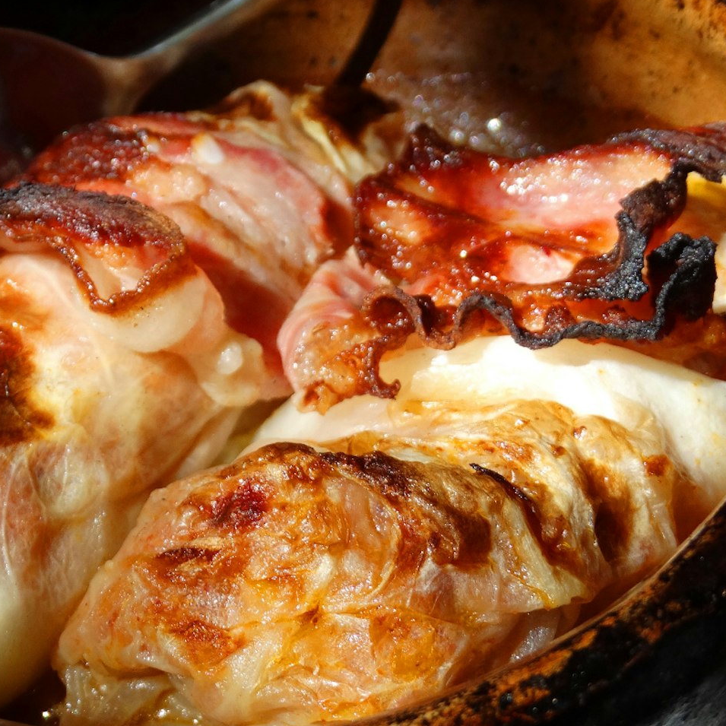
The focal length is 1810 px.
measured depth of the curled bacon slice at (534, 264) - 10.8 inches.
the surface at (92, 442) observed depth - 10.4 inches.
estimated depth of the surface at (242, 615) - 9.1 inches.
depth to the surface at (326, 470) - 9.2 inches.
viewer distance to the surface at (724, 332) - 10.5 inches.
